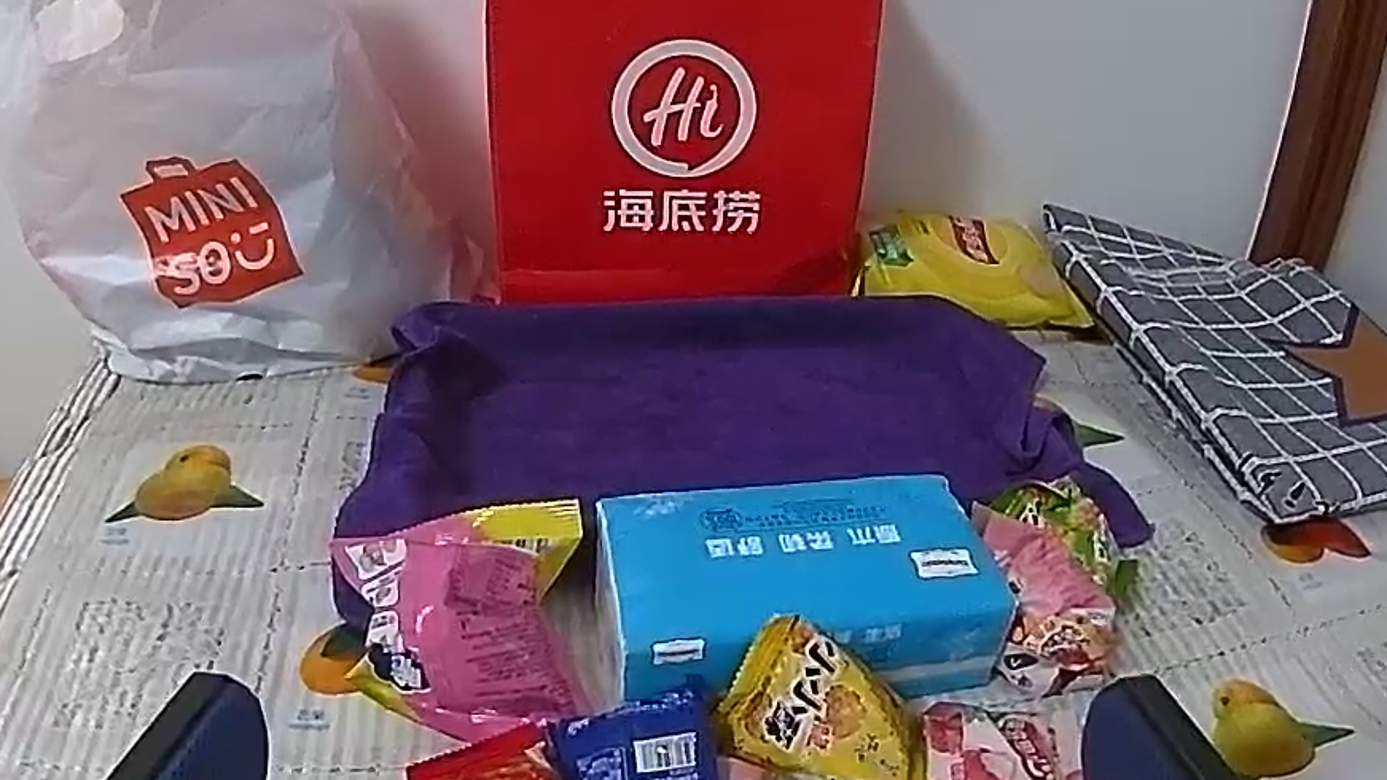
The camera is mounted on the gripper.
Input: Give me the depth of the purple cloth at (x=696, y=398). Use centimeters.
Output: ~56.7 centimeters.
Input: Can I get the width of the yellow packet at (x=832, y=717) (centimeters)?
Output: ~4.4 centimeters.
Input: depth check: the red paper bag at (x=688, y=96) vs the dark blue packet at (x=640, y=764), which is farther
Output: The red paper bag.
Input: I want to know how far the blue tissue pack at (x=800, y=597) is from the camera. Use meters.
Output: ~0.356 meters.
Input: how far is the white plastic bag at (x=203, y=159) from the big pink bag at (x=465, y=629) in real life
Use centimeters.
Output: ~30.8 centimeters.
